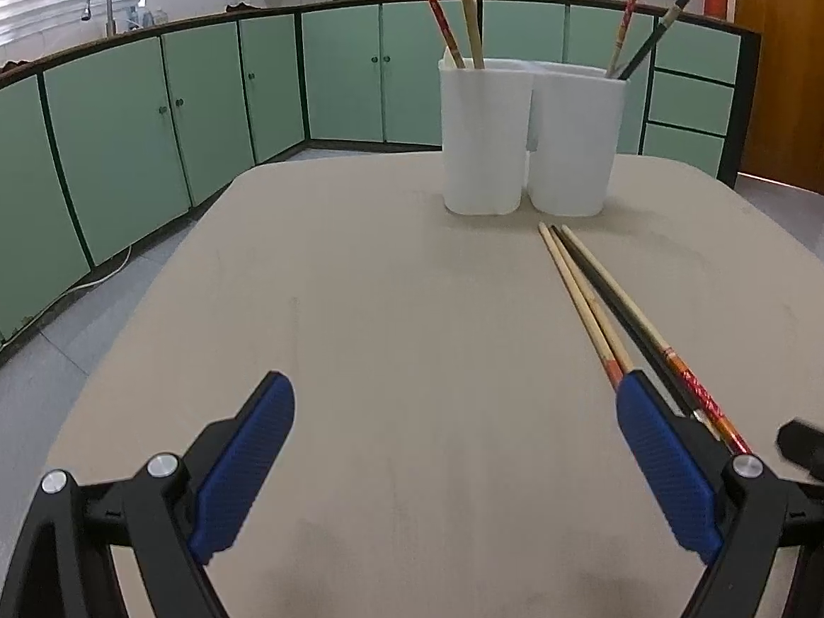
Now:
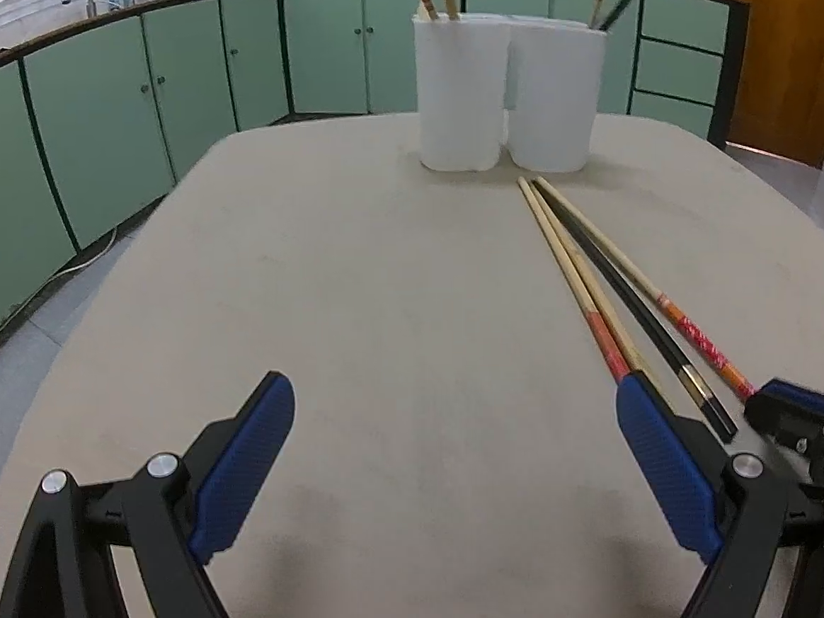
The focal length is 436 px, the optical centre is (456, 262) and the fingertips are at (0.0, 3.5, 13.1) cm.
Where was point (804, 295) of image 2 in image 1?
[809, 337]
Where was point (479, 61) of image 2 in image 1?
[503, 109]
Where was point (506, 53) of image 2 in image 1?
[529, 101]
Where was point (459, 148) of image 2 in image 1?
[481, 193]
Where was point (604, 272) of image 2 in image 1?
[621, 321]
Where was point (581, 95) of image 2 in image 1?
[600, 142]
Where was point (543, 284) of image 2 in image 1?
[560, 331]
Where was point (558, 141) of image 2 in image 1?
[577, 187]
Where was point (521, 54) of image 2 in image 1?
[543, 101]
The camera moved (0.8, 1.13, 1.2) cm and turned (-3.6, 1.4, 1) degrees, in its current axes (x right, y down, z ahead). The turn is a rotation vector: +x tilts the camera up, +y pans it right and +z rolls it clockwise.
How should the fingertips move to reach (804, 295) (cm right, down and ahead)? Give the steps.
In image 1: (809, 337)
Lens distortion: too large to triangulate
Depth ≈ 21.5 cm
Right of the camera ≈ 22.5 cm
Down from the camera ≈ 2.1 cm
From the fingertips = (right, down, depth) − fingertips = (22.5, 2.1, 21.5) − (0.0, 3.5, 13.1) = (22.5, -1.4, 8.4) cm
Between the fingers? no
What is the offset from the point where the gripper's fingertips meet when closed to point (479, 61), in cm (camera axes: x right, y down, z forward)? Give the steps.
In image 1: (503, 109)
Lens distortion: too large to triangulate
Depth ≈ 28.8 cm
Right of the camera ≈ 1.6 cm
Down from the camera ≈ -14.4 cm
From the fingertips = (right, down, depth) − fingertips = (1.6, -14.4, 28.8) − (0.0, 3.5, 13.1) = (1.6, -17.9, 15.7) cm
Between the fingers? no
